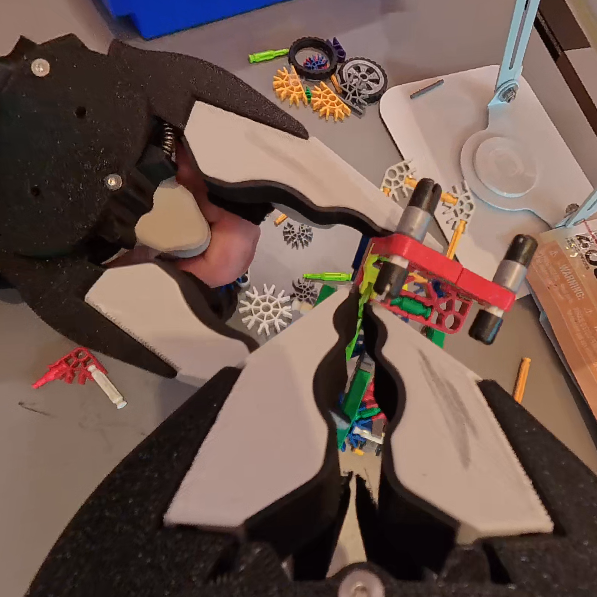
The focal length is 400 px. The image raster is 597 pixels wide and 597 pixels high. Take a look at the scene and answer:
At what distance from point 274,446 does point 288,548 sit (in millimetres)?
18

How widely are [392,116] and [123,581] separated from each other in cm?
39.2

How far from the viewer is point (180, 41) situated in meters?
0.393

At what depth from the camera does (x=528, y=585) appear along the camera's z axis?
47 millimetres

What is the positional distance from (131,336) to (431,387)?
107mm

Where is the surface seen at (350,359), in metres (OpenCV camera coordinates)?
(0.021, 0.025, 0.152)

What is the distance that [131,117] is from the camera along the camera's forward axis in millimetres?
153

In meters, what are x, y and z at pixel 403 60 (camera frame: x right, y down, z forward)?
(0.107, -0.228, 0.404)

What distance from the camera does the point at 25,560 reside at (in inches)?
9.64

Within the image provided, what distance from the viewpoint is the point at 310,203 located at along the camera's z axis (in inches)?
5.84

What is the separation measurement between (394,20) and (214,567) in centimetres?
49.3

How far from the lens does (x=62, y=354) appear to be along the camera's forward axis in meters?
0.289

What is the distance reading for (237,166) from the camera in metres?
0.152

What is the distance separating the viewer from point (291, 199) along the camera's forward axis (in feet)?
0.509

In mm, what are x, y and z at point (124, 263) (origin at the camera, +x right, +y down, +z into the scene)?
(-69, -12, 183)

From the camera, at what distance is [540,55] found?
0.420 m
